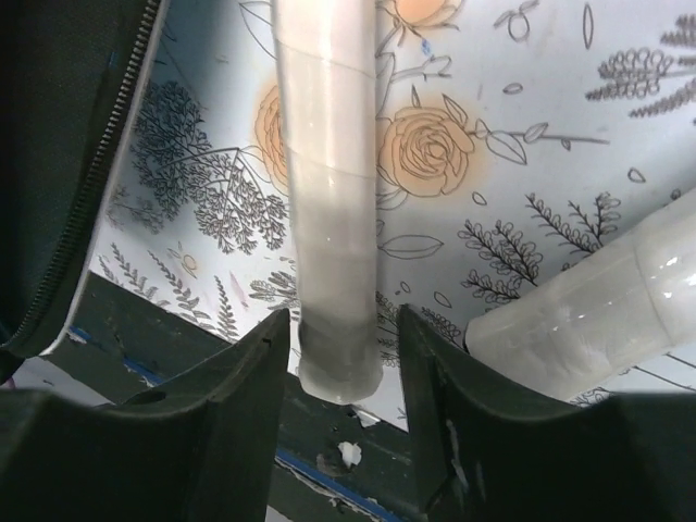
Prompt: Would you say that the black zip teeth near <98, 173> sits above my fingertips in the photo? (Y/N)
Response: Y.

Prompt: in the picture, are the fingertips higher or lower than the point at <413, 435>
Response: The fingertips are higher in the picture.

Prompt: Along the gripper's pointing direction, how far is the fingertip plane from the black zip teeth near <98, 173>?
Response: Around 1.3 centimeters to go.

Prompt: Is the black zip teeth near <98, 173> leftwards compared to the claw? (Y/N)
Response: Y

